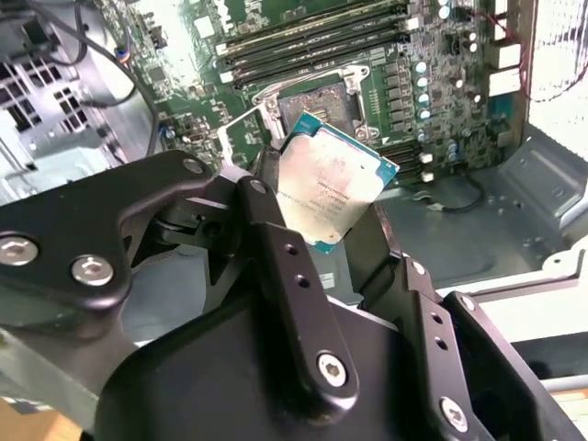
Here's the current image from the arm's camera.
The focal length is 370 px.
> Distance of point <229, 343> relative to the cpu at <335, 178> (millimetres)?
approx. 95 millimetres
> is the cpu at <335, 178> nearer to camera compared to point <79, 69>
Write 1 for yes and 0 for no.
1
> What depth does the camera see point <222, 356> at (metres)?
approx. 0.065 metres
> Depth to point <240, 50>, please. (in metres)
approx. 0.292 metres
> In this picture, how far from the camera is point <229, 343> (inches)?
approx. 2.7 inches
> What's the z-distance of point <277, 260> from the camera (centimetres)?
approx. 8.4 centimetres
